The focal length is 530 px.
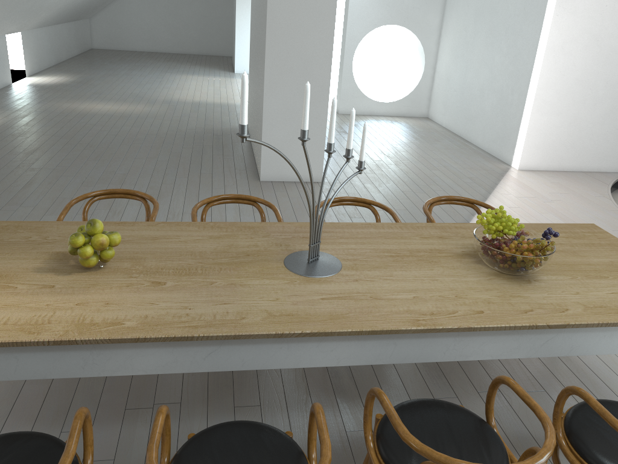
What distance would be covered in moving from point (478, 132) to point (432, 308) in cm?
670

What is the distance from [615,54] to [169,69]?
34.5ft

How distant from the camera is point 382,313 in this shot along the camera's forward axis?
207 cm

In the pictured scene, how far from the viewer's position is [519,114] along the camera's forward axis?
7151mm

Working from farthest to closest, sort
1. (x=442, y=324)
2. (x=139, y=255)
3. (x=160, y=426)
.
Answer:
(x=139, y=255), (x=442, y=324), (x=160, y=426)

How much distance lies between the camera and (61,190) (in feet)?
17.3

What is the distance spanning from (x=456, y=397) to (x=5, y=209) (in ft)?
13.3

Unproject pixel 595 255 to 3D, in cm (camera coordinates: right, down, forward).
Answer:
(147, 20, 273)

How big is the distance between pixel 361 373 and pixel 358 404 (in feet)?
0.84

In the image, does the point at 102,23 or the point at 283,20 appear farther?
the point at 102,23

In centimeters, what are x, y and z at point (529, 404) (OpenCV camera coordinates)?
(74, 63, 179)

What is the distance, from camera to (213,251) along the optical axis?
2464 mm

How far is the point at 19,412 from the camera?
99.5 inches

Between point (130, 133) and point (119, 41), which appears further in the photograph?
point (119, 41)

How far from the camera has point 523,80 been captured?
23.2 feet

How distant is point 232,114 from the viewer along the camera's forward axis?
9.20 meters

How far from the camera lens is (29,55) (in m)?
11.4

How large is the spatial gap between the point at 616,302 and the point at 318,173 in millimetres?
4043

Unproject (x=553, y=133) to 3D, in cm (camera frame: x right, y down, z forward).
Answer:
(322, -109, 707)

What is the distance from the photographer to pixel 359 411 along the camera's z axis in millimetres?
2699

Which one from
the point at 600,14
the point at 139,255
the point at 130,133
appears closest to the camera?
the point at 139,255

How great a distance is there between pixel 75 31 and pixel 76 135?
376 inches

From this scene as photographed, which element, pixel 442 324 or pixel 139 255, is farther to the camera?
pixel 139 255
